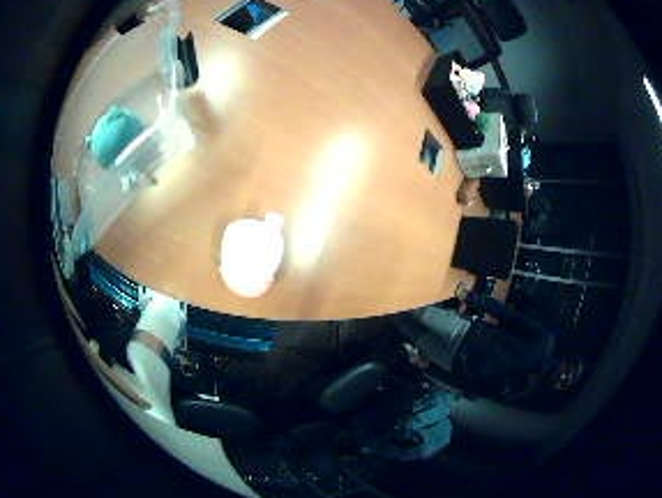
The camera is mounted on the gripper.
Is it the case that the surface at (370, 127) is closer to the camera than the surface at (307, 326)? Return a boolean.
true
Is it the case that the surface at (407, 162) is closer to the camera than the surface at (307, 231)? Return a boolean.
false
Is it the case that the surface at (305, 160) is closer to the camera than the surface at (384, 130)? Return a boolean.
true
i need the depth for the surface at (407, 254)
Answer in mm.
about 579 mm
